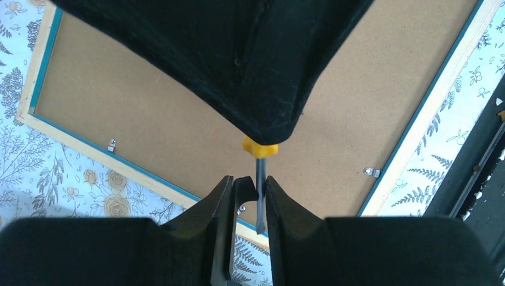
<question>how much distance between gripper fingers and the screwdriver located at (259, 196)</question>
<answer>1.3 centimetres</answer>
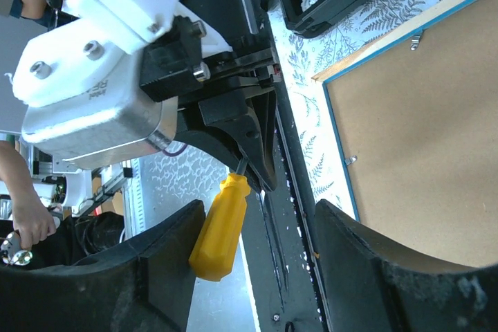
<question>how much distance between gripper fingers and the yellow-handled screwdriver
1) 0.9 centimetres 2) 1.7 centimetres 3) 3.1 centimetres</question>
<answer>3) 3.1 centimetres</answer>
